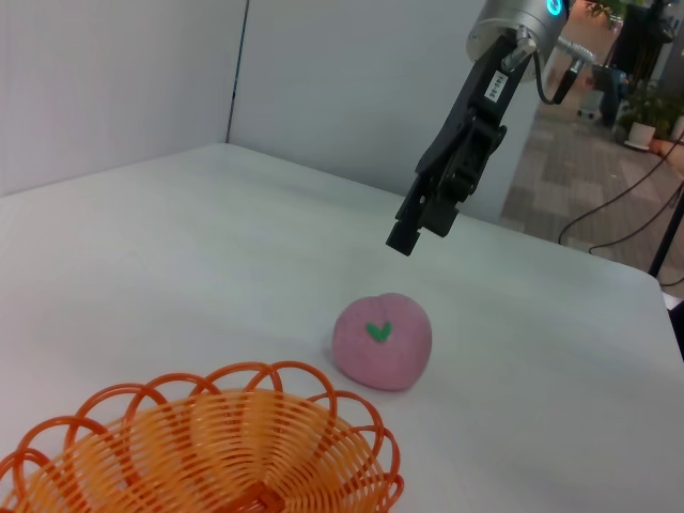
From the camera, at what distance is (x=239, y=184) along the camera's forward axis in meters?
0.711

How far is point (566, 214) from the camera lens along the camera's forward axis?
2.609 meters

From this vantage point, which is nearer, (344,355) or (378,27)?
(344,355)

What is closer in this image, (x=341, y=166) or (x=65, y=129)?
(x=65, y=129)

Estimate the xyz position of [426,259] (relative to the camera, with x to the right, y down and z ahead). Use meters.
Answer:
(0.087, 0.000, 0.616)

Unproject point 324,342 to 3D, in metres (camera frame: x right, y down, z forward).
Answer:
(-0.007, 0.055, 0.434)

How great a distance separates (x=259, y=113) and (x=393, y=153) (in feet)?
0.586

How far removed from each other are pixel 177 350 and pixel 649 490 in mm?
277

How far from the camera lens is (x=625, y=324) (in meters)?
0.565

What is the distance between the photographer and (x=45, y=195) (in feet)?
1.869

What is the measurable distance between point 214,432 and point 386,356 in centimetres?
12.6

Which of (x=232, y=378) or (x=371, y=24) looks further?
(x=371, y=24)

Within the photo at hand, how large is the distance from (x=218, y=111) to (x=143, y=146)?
0.462ft

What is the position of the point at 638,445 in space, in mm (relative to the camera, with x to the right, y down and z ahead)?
(184, 112, 398)

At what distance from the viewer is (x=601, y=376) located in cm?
46.9

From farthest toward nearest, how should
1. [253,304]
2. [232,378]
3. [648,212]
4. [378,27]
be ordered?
[648,212]
[378,27]
[253,304]
[232,378]

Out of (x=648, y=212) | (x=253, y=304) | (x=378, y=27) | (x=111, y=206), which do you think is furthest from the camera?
(x=648, y=212)

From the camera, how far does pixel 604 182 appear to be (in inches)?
127.44

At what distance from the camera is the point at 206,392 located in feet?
0.956

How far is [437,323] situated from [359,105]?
37.7 cm

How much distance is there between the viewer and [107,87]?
608 millimetres

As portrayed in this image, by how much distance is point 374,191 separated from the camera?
792mm

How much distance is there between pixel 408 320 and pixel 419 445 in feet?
0.240
